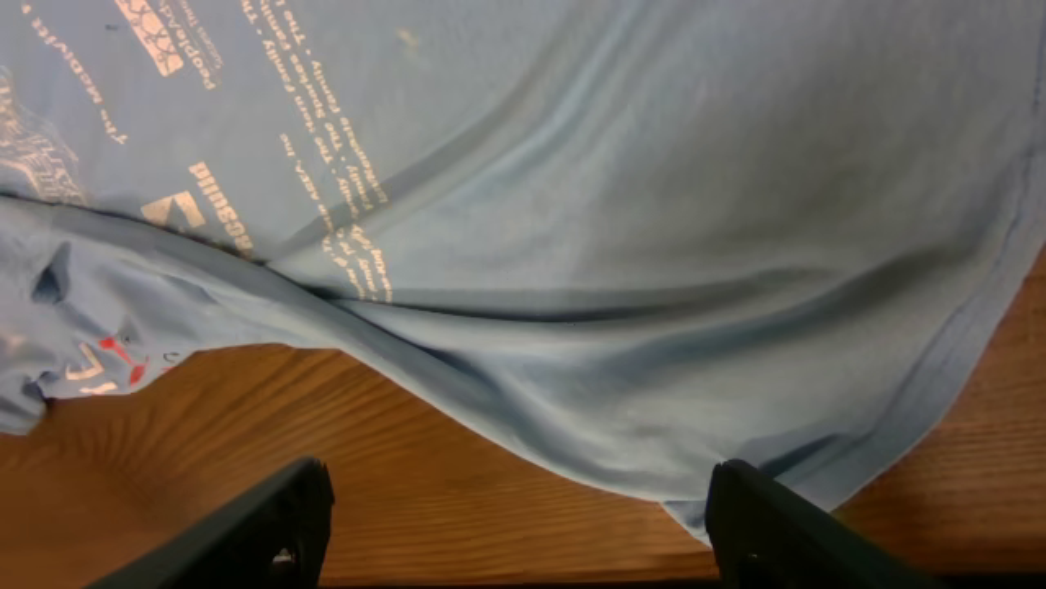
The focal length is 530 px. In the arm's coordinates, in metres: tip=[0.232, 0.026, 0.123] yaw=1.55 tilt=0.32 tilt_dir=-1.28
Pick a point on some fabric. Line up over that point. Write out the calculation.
Fabric: pixel (656, 221)
Where the gripper would land: (625, 216)
Error right in the picture: about 0.012 m
Error up in the picture: about -0.001 m
Picture right, in the arm's axes = (cos(yaw), sin(yaw)) = (cos(1.55), sin(1.55)) = (0.021, 1.000)
Picture up, in the arm's axes = (-sin(yaw), cos(yaw)) = (-1.000, 0.021)
Move = error right * picture right + error up * picture up = 0.012 * (0.021, 1.000) + (-0.001) * (-1.000, 0.021) = (0.001, 0.012) m
Target = tip + move = (0.232, 0.026) + (0.001, 0.012) = (0.233, 0.038) m
Length of the move = sqrt(0.001^2 + 0.012^2) = 0.012 m
Lined up to begin with (within 0.02 m)? 0.012 < 0.02, so yes
